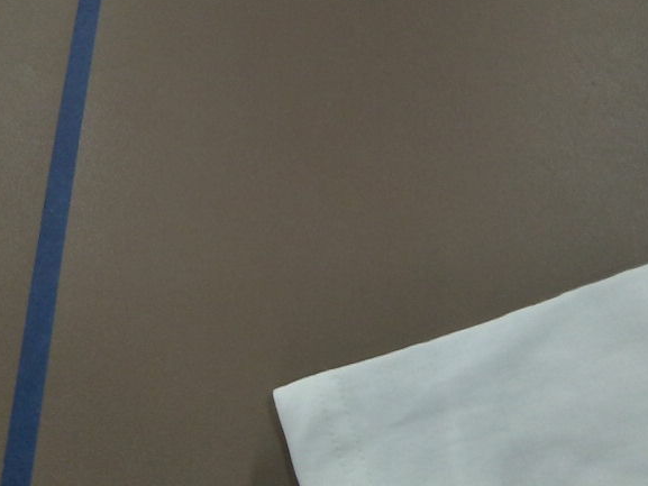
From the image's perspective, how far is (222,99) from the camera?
0.21m

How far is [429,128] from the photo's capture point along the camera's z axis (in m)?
0.20

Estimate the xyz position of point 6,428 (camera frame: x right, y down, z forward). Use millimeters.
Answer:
(-105, 61, 168)

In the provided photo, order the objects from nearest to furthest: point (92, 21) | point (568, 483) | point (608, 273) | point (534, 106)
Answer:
point (568, 483) < point (608, 273) < point (534, 106) < point (92, 21)

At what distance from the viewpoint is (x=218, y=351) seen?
174 millimetres

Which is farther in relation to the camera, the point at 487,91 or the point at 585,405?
the point at 487,91

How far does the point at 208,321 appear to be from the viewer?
0.18 m

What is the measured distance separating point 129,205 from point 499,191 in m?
0.14

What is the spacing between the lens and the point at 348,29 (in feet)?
0.71

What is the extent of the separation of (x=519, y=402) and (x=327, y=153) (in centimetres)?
10.9

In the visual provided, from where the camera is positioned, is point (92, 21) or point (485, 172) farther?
point (92, 21)

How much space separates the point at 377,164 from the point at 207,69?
0.264 feet

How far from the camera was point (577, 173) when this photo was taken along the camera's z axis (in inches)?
7.53

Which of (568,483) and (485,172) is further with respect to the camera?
(485,172)

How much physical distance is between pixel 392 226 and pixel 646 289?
0.09 m

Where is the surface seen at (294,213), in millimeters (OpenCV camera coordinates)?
(-11, -11, 190)

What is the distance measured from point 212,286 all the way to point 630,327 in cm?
14.0

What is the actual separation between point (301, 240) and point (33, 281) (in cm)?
9.7

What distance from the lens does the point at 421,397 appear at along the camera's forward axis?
167 mm

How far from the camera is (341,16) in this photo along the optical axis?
0.716ft

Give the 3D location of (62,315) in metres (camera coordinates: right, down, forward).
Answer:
(-0.091, 0.025, 0.180)

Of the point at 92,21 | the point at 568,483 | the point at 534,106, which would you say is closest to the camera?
the point at 568,483

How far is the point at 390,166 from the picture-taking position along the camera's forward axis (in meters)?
0.20
